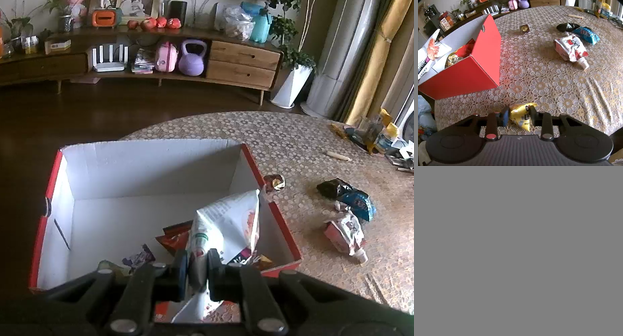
From the lens, point 267,309 is about 0.2 feet away.
The direct distance between the white packet @ 227,222 and point 343,84 works out to 6.6 feet.
The vector from point 267,309 to the red box @ 50,201 has a length of 0.9 feet.
Taking depth into account, point 322,144 and point 100,19 are 5.3 feet apart.
The distance between the lens and point 141,51 is 5.5 feet.
